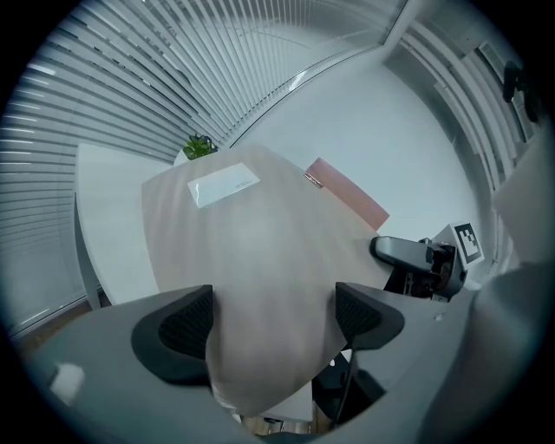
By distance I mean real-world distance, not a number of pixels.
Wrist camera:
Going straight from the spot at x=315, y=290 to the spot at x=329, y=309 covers 0.022 meters.
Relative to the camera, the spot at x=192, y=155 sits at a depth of 0.312 meters.
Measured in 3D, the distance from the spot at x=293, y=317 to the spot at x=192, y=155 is 0.428 meters.
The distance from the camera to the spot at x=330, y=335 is 0.085 meters.
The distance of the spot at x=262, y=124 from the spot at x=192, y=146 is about 0.381 meters.
